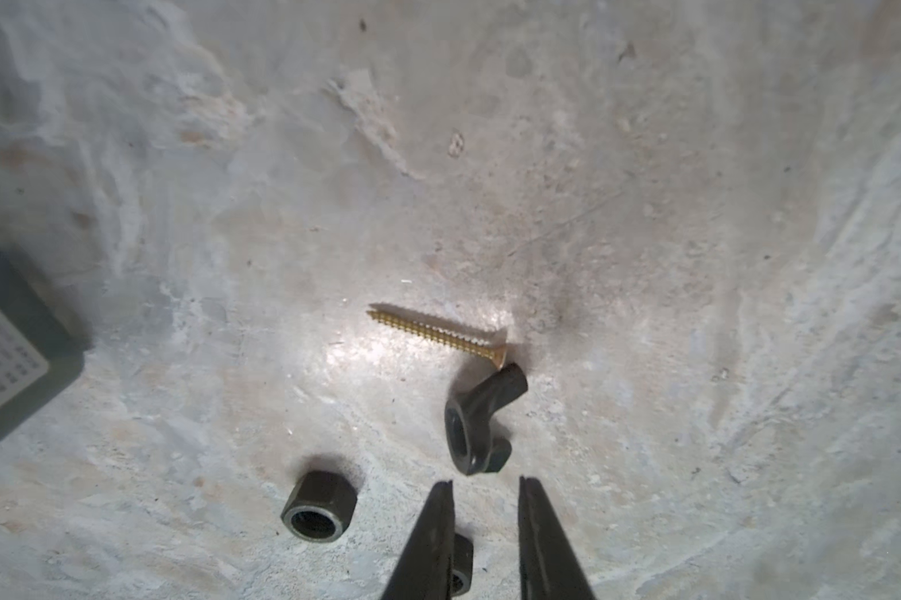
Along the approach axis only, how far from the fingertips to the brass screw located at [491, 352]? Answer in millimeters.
24 mm.
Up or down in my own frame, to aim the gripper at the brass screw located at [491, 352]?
Up.
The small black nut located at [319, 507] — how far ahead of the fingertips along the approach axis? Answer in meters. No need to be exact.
0.02 m.
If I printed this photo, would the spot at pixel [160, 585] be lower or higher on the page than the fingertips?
Lower.
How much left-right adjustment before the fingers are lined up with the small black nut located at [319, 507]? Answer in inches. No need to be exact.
Left by 2 in.
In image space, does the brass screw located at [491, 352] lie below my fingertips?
No.
